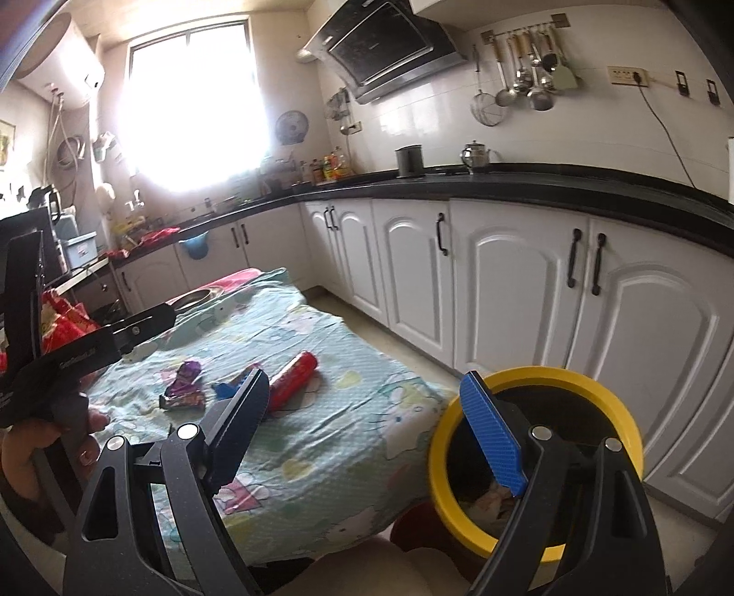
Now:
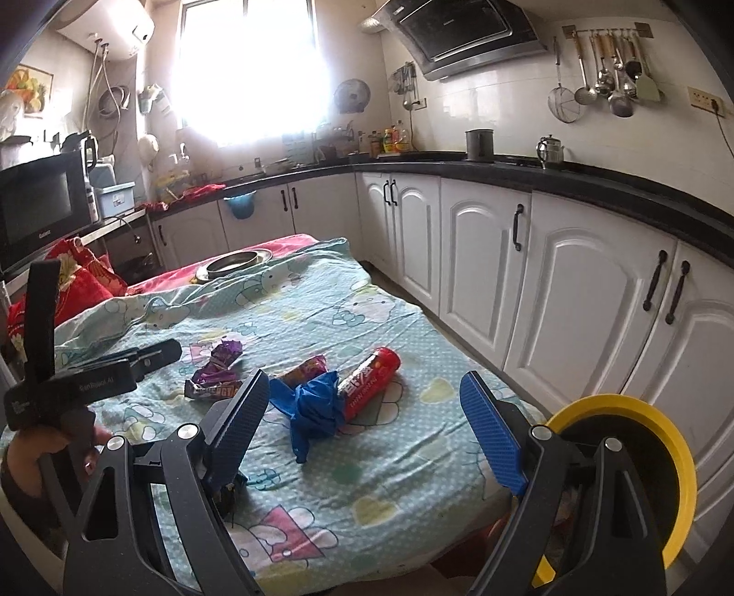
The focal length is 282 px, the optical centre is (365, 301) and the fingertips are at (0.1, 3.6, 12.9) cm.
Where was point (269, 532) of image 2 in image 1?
[223, 493]
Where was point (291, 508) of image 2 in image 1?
[238, 473]
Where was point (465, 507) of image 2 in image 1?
[370, 465]
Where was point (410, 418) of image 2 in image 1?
[325, 401]
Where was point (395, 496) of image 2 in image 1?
[311, 457]
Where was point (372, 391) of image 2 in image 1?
[295, 384]
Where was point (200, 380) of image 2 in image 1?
[170, 393]
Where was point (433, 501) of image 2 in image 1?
[341, 459]
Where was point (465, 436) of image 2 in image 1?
[367, 410]
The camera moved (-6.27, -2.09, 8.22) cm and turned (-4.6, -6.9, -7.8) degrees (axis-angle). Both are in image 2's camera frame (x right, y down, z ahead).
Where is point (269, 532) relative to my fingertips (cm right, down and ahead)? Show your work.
Same point in image 1: (223, 493)
Lens distortion: too large to triangulate
Depth by eye ≈ 14.4 cm
Right of the camera ≈ -7.0 cm
Down from the camera ≈ 16.9 cm
Offset = (right, down, depth) − fingertips = (-7.0, 16.9, 14.4) − (0.1, 3.6, 12.9) = (-7.1, 13.3, 1.5) cm
Between the fingers? no
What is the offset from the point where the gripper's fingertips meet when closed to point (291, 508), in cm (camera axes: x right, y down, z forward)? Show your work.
Same point in image 1: (238, 473)
Lens distortion: too large to triangulate
Depth by eye ≈ 16.5 cm
Right of the camera ≈ -5.6 cm
Down from the camera ≈ 15.7 cm
Offset = (right, down, depth) − fingertips = (-5.6, 15.7, 16.5) − (0.1, 3.6, 12.9) = (-5.7, 12.1, 3.6) cm
Between the fingers? no
